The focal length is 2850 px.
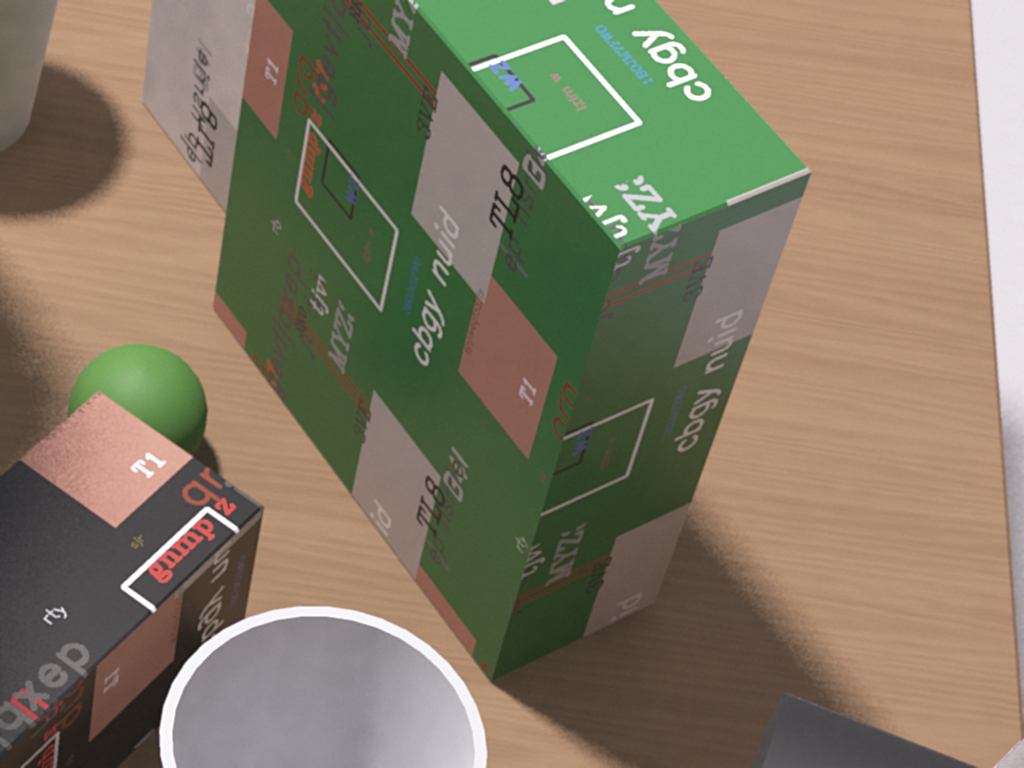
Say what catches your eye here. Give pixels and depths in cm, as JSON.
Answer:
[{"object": "box", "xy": [504, 285], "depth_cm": 76.9}]

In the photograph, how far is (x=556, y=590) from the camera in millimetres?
842

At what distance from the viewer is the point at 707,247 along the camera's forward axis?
2.427 ft

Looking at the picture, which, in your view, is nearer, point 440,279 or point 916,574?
point 440,279

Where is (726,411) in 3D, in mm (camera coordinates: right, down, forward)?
(71, 9, 949)

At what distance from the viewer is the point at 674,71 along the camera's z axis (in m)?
0.757

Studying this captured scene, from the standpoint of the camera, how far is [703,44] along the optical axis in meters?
1.060

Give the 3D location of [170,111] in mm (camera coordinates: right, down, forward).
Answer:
(-117, -93, 975)

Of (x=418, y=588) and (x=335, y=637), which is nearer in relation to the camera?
(x=335, y=637)

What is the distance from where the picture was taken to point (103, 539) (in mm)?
785

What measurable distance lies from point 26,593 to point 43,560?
12 millimetres

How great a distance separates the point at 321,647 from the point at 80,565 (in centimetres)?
7.0

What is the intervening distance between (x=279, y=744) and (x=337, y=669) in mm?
34

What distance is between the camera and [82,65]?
999 mm

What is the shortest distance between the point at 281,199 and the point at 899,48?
1.020 ft

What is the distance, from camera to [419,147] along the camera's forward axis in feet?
2.564

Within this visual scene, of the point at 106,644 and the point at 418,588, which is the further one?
the point at 418,588

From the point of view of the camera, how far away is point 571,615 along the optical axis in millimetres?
862
